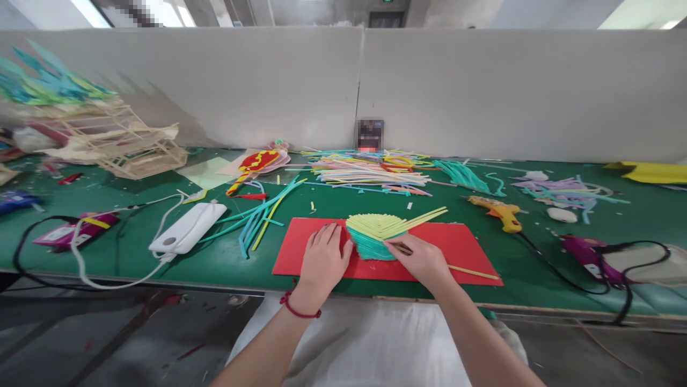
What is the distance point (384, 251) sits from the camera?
31.6 cm

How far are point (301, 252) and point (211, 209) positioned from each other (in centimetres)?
25.5

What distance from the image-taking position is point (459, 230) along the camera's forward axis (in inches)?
14.46

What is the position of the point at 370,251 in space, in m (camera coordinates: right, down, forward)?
(0.058, 0.147, 0.315)

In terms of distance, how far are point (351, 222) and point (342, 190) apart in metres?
0.14

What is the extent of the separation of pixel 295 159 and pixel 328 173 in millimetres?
217

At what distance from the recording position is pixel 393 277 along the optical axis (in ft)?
0.94

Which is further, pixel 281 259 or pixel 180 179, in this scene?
pixel 180 179

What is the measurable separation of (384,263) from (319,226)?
0.512 ft

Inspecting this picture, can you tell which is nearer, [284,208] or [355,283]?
[355,283]

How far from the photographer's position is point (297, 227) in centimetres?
36.3

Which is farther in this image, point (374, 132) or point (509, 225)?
point (374, 132)

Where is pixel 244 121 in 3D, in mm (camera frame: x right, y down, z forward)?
(-334, -337, 584)

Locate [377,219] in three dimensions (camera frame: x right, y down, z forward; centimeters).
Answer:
(8.7, 7.8, 37.7)

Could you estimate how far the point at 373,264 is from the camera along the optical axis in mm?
302

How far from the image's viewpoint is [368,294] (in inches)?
10.94

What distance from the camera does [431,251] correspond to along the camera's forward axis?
26.1cm

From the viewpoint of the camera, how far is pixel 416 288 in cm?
27.6

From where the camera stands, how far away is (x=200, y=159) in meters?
0.64

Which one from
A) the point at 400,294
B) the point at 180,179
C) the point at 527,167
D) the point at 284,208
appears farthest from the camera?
the point at 527,167

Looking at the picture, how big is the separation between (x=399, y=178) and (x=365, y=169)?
0.11 m

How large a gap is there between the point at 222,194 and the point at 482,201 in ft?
2.28

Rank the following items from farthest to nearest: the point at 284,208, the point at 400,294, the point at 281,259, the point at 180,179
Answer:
the point at 180,179 > the point at 284,208 > the point at 281,259 > the point at 400,294
